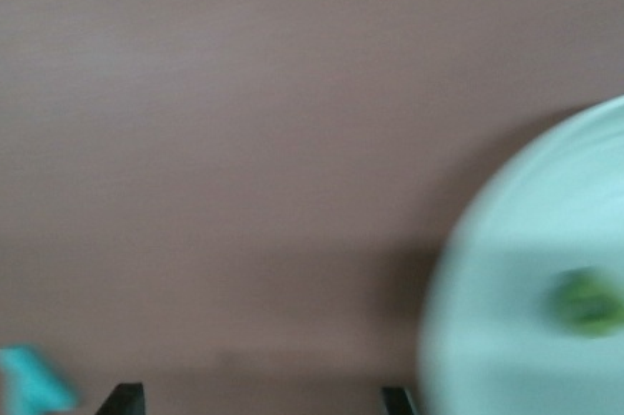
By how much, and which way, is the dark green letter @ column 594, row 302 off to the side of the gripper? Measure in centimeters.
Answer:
right 12.9
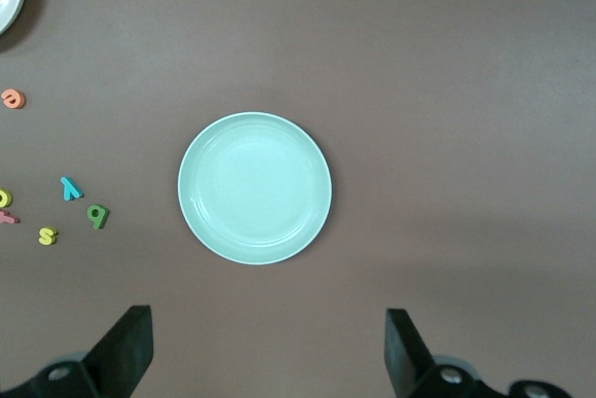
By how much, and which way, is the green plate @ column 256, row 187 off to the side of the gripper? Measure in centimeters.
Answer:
left 4.2
